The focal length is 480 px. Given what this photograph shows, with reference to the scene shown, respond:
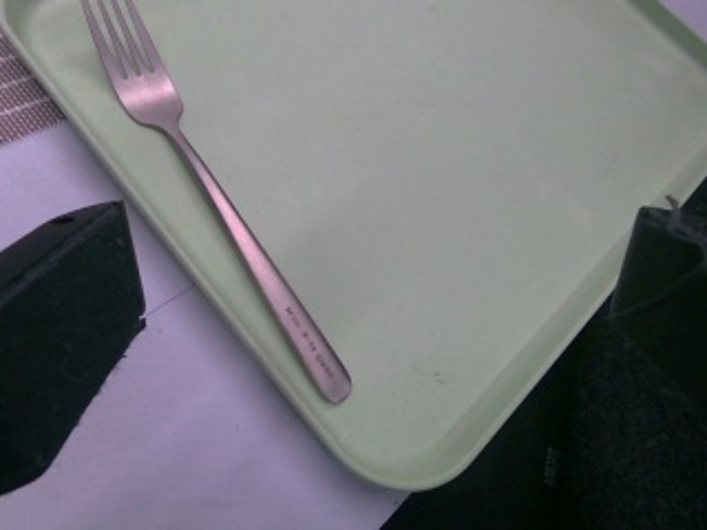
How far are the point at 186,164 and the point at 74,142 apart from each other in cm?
4.5

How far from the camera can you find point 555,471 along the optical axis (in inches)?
9.72

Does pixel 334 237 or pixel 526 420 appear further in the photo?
pixel 526 420

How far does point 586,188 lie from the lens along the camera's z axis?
0.26 metres

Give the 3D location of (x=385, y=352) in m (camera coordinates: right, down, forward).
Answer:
(0.012, 0.033, 0.184)

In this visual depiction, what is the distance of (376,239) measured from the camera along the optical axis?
204 mm

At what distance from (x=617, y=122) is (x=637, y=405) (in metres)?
0.16

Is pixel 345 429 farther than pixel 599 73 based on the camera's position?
No

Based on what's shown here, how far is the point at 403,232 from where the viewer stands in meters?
0.21

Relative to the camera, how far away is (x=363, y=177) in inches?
8.52

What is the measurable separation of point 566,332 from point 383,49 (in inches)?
6.67

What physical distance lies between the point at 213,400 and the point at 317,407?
0.117 feet

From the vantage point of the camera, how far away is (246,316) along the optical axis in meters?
0.17

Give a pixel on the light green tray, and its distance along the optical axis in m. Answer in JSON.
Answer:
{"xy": [473, 142], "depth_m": 0.246}

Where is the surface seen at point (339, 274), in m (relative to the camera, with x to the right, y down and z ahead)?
(-0.006, 0.004, 0.192)

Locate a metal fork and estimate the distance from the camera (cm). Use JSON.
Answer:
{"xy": [230, 221], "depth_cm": 18.6}

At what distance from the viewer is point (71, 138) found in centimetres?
18.8

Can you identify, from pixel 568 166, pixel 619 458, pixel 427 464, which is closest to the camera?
pixel 427 464

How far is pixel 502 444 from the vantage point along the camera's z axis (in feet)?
0.84
